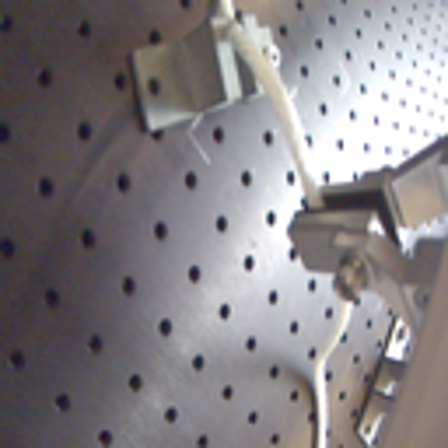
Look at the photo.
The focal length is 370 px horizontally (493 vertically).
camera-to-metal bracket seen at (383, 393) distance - 10.8 in
